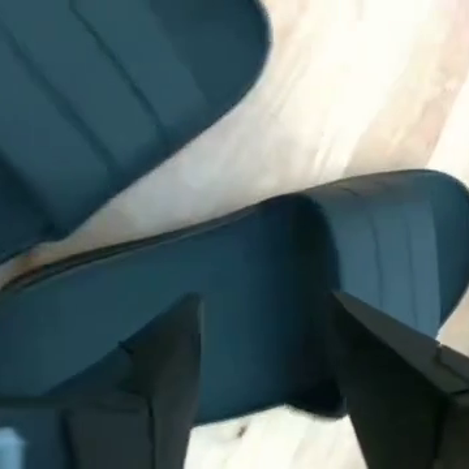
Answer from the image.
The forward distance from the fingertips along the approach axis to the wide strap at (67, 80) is 4.3 cm.
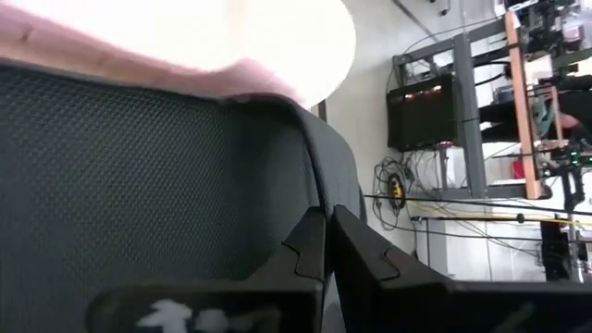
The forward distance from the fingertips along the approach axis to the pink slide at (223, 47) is 4.6 cm.
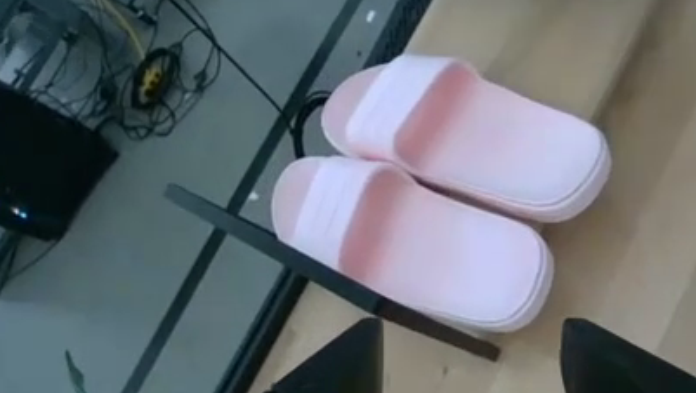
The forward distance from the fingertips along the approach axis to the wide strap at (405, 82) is 35.6 cm.
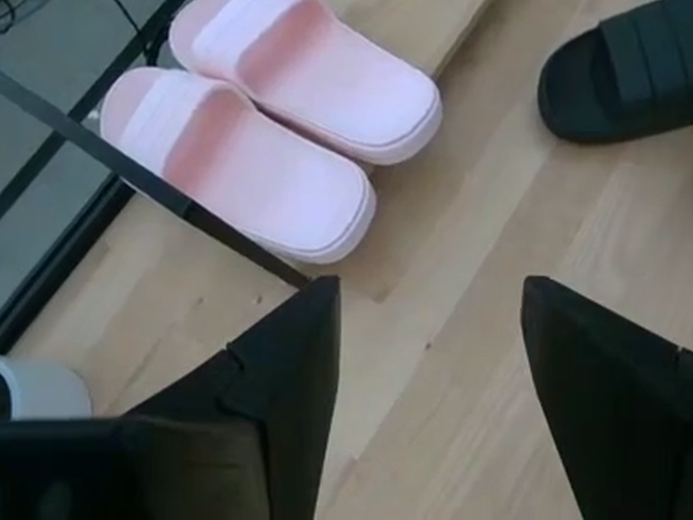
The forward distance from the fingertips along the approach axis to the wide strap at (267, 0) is 37.3 cm.
